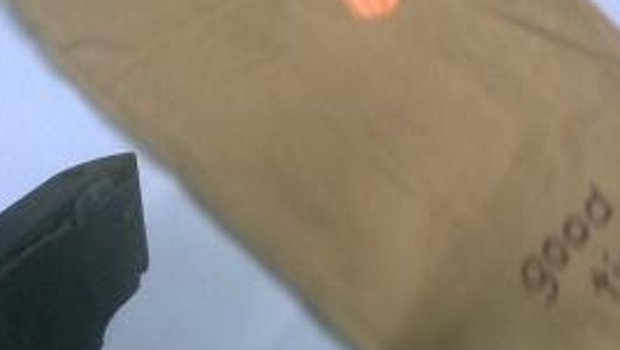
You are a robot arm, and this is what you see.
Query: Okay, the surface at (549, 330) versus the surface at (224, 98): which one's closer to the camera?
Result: The surface at (549, 330)
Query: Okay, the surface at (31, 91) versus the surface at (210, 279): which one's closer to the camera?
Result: The surface at (210, 279)
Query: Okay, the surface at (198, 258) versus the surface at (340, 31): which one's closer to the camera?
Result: The surface at (198, 258)
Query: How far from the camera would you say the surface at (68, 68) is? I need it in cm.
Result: Approx. 18.4 centimetres
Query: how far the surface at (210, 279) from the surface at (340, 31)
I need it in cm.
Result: Approx. 10.5 centimetres
